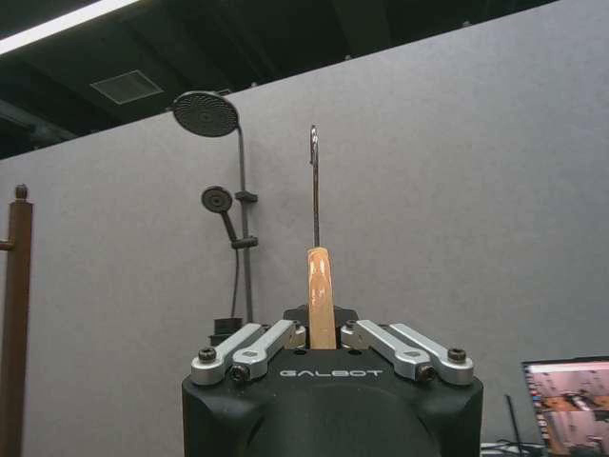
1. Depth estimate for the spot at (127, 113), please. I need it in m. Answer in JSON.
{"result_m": 4.26}
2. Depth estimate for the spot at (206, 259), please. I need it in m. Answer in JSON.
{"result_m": 1.59}
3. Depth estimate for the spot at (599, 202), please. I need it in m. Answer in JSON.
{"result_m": 1.17}
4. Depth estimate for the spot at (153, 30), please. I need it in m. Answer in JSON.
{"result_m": 3.12}
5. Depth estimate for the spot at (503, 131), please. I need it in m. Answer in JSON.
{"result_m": 1.29}
